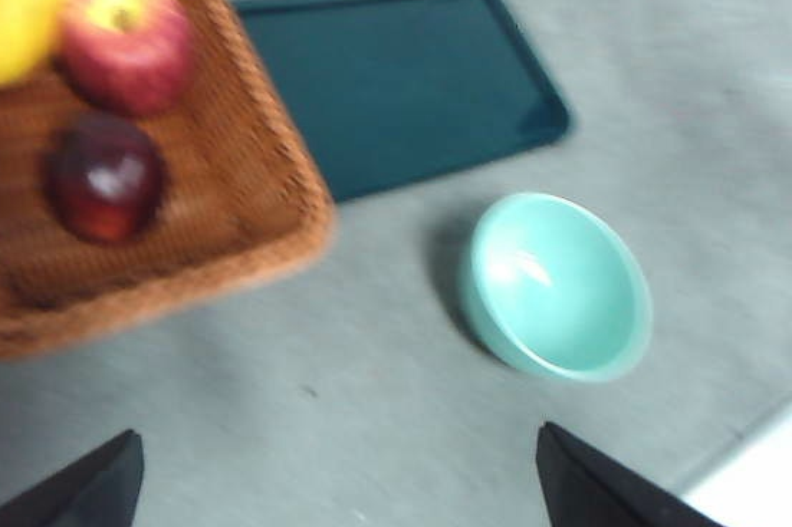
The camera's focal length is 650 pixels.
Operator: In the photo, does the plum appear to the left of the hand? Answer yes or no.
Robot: yes
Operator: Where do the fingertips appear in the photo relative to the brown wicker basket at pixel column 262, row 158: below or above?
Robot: below
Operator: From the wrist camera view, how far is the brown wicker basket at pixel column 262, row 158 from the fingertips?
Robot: roughly 0.271 m
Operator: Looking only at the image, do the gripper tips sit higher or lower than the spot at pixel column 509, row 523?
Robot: higher
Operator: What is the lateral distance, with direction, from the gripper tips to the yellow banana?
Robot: left 0.172 m
